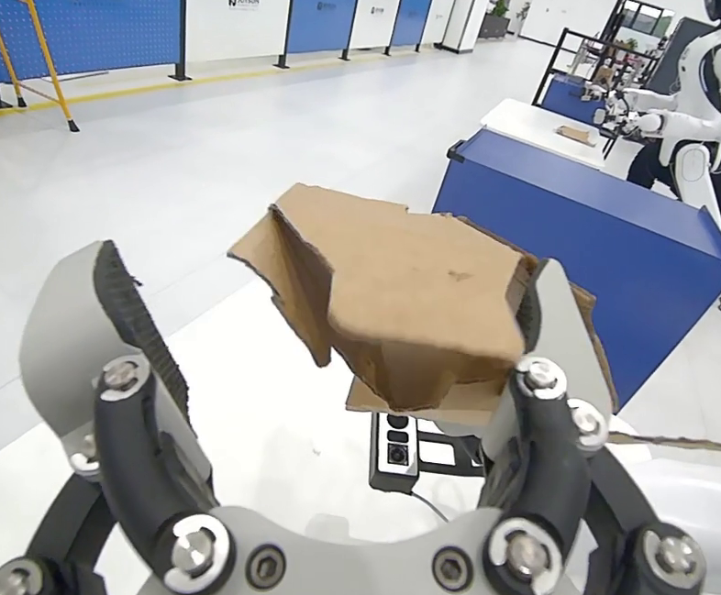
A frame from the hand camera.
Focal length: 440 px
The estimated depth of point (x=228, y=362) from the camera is 0.542 m.
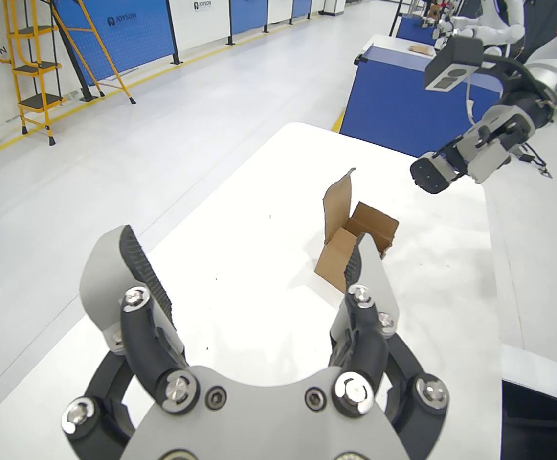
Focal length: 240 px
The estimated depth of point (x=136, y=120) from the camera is 2.071 m.
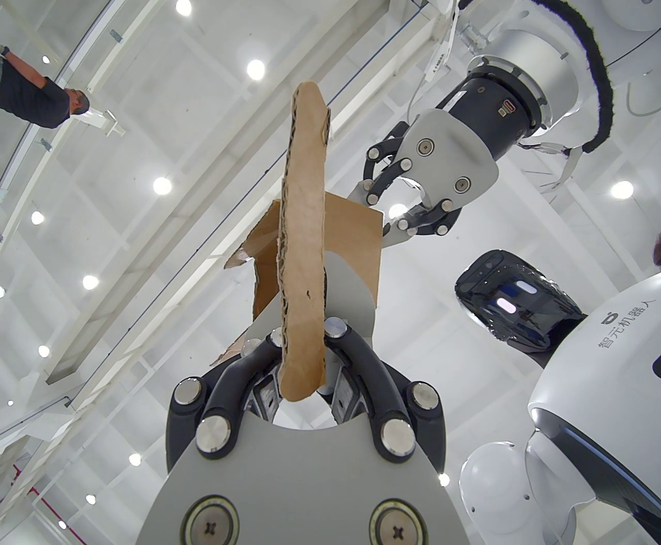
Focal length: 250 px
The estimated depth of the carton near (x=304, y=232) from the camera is 0.084 m.
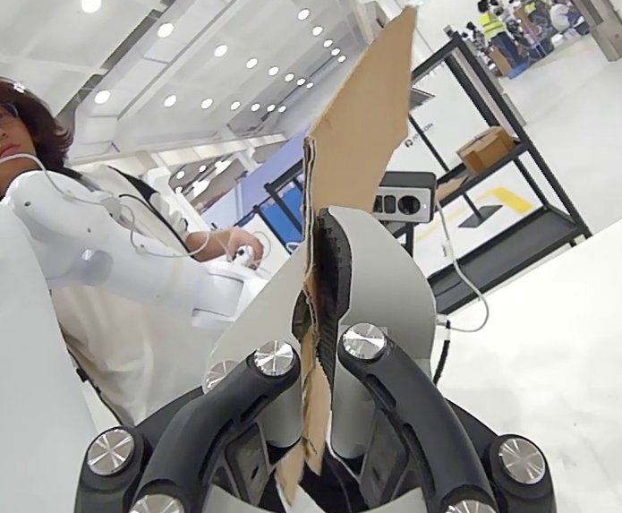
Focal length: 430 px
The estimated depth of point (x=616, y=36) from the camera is 3.857 m.
